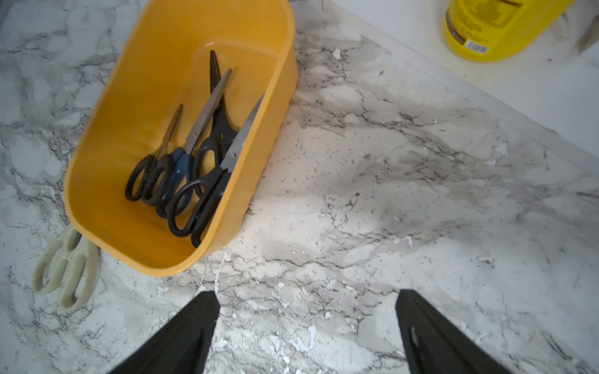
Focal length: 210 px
whats closer to the camera the spot at pixel (186, 263) or the spot at pixel (75, 158)
the spot at pixel (186, 263)
the depth at the spot at pixel (499, 241)? Report lengths in metres. A rough figure will do.
0.17 m
Does the gap between the lens and the spot at pixel (381, 56) exceed 0.1 m?
yes
